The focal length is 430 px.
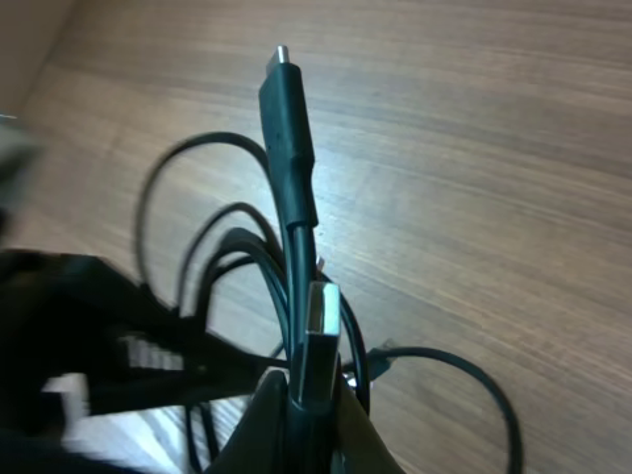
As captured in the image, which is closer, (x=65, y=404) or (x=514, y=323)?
(x=65, y=404)

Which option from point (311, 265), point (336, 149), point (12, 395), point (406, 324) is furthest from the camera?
point (336, 149)

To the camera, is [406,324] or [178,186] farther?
[178,186]

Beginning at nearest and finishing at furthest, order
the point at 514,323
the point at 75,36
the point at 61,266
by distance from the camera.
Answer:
the point at 61,266
the point at 514,323
the point at 75,36

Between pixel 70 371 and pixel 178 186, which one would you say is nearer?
pixel 70 371

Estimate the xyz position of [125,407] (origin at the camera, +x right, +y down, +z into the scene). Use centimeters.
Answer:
(-7.5, 6.7, 16.6)

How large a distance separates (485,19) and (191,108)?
0.353m

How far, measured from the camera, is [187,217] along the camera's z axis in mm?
500

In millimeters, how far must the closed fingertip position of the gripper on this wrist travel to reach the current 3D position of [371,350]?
299

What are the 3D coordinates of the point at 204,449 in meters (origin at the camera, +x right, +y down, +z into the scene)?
(-0.110, 0.211, 0.421)

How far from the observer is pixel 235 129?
50.7cm

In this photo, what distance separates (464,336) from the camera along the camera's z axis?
0.356 metres

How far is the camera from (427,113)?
41.8cm

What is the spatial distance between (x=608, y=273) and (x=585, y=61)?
18.7cm

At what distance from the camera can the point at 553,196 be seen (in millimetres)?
356

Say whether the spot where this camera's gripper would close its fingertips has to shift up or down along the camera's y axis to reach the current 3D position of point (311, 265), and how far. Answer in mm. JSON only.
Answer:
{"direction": "up", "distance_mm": 29}

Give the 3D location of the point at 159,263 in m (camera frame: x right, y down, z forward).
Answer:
(-0.183, 0.032, 0.499)

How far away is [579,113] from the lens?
1.194 feet

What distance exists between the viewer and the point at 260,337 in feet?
1.401

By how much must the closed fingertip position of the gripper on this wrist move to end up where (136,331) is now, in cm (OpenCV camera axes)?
(-6.2, -0.1, 5.5)

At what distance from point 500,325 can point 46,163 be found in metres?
0.651

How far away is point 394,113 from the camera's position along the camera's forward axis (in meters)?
0.432

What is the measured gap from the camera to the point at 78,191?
58.7 centimetres

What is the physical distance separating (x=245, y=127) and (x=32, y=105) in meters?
0.435

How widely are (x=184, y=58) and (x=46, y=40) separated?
0.317 meters

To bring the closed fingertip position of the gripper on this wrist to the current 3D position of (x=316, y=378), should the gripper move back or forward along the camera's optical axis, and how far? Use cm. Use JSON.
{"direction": "back", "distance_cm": 1.8}
